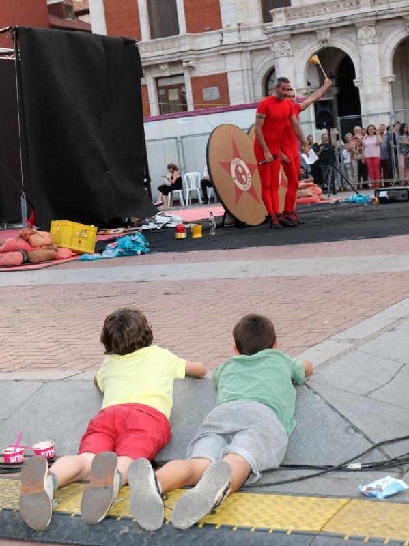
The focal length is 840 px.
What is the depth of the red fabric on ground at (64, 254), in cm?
1248.4
